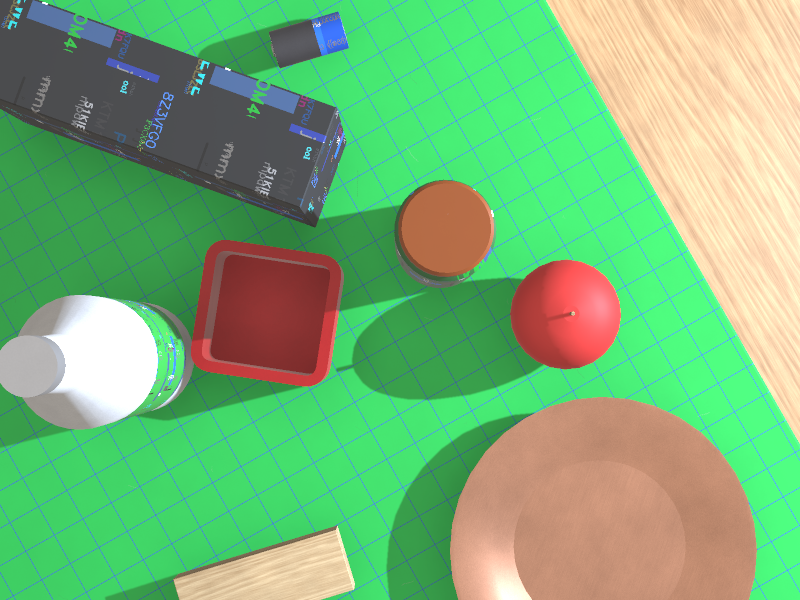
The camera's distance to the box seen at (168,110) comes out to 85cm.
The camera's distance to the jar seen at (444,233) comes out to 86cm.
The camera's distance to the block seen at (275,572) comes out to 97cm.
The camera's distance to the battery seen at (308,40) comes out to 97cm.
